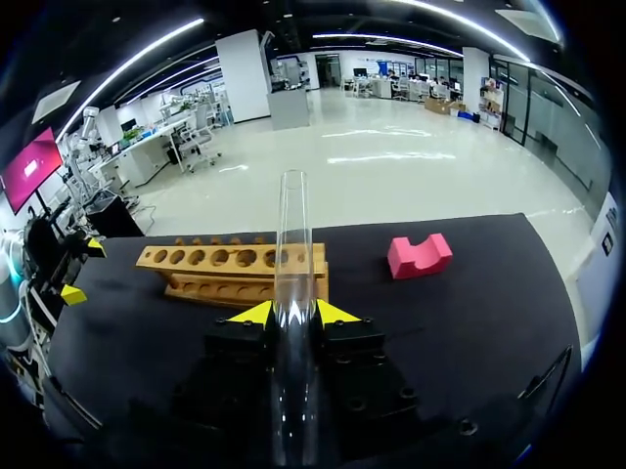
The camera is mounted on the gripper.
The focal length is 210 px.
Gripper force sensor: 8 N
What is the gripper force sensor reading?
8 N
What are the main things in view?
A clear tube, a wooden rack, a pink block and gripper jaws.
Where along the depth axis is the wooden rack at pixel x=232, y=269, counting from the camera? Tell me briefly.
I'd say 7.3 in.
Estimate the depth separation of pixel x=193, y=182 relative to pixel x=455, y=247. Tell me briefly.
Pixel x=193, y=182 sits 83.4 in further back.
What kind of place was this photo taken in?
It looks like a large indoor lab or office with a shiny pale floor.
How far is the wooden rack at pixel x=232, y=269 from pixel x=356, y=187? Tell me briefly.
About 71.5 in.
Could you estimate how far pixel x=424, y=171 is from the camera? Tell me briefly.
I'd say 77.6 in.
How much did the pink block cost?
I can't tell its price from a photo.
